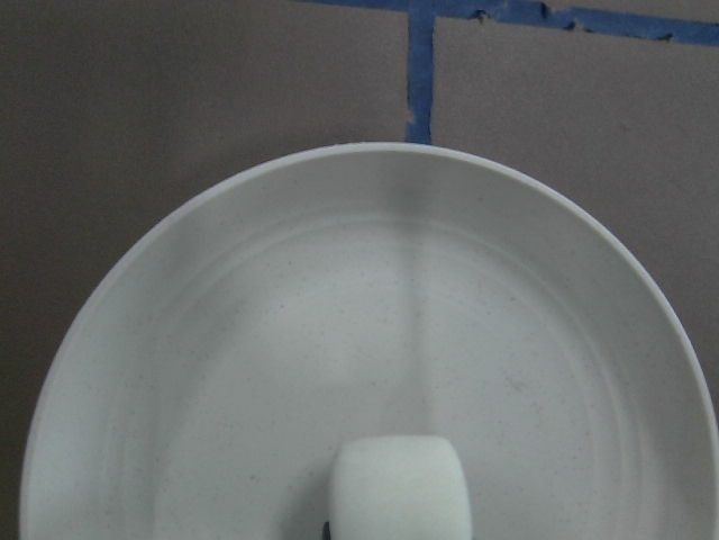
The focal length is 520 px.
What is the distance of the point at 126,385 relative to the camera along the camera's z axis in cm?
15.2

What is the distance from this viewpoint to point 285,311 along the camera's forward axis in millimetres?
168

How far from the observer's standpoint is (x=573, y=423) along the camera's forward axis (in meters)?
0.174

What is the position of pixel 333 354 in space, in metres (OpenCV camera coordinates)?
(-0.009, 0.026, 0.169)

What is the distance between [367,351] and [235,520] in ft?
0.215

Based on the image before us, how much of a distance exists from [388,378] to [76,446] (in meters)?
0.092

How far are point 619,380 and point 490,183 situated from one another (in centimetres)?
7.8

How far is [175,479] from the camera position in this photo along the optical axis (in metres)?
0.159

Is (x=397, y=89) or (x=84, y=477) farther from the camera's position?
(x=397, y=89)

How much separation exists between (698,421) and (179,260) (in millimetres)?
166

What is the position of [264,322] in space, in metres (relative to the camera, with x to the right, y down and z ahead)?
(-0.030, 0.016, 0.167)

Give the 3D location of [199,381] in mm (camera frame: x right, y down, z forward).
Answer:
(-50, 34, 162)

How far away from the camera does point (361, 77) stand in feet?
0.604

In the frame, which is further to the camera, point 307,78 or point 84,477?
point 307,78

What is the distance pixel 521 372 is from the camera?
175mm

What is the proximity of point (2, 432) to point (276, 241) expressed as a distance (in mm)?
102

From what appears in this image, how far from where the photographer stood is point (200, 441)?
0.161 m

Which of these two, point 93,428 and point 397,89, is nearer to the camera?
point 93,428

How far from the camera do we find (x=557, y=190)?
0.189 meters

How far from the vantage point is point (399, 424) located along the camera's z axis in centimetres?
16.9

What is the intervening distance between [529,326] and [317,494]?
88mm
